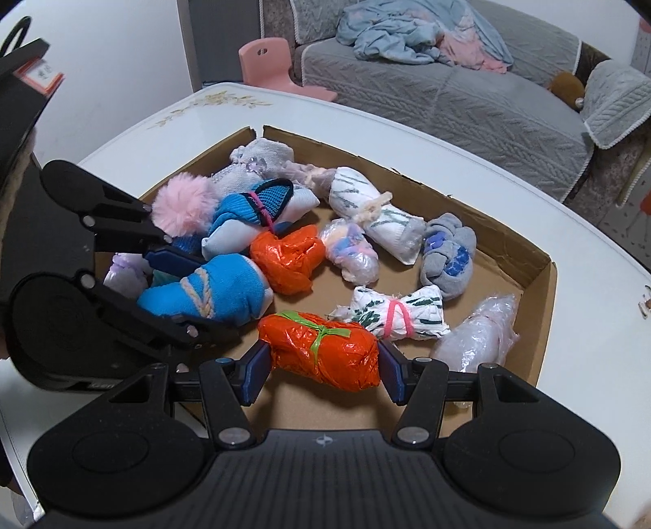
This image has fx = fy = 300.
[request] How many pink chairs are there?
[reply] There is one pink chair.
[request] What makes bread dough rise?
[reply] Yeast
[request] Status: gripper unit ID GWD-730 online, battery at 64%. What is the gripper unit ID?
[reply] GWD-730
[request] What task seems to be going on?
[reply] Picking up wrapped bundles
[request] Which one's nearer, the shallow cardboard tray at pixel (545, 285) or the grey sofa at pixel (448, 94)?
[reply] the shallow cardboard tray
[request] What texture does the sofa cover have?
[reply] Quilted
